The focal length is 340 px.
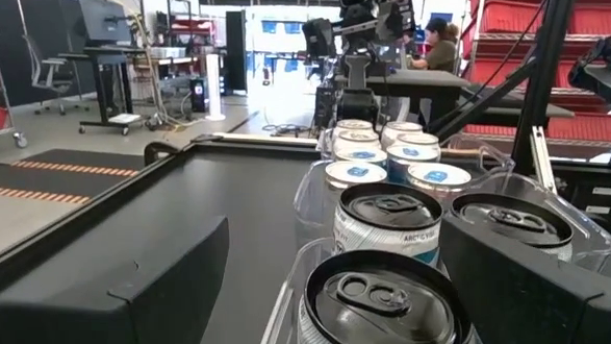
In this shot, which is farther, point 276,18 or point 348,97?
point 276,18

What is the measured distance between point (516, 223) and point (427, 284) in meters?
0.077

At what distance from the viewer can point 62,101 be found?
519.6cm

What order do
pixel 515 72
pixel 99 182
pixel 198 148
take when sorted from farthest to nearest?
pixel 99 182 → pixel 198 148 → pixel 515 72

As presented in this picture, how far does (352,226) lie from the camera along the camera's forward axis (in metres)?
0.167

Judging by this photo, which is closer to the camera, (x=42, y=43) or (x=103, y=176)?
(x=103, y=176)

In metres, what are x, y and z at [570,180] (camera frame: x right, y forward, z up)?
(0.555, 0.690, -0.019)

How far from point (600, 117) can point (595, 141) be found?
0.644 ft

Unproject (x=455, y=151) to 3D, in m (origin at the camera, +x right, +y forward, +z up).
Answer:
(0.339, 0.755, 0.046)

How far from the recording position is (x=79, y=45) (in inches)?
188.28

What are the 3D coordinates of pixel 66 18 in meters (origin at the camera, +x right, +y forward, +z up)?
(-3.288, 4.642, 2.110)

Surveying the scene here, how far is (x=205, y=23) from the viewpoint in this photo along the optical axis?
16.000 ft

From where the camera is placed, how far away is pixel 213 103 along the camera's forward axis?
5196 mm

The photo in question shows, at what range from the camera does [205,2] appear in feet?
16.029

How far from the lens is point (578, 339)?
2.33 inches

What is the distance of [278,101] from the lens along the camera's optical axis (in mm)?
5462

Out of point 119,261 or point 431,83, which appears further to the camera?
point 431,83

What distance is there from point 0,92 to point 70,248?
14.444ft

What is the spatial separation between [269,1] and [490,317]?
5.381 m

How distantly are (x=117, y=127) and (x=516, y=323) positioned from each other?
206.39 inches

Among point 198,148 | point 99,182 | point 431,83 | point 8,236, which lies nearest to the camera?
point 198,148

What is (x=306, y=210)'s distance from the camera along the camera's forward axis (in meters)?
0.300

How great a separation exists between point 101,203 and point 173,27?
16.645ft
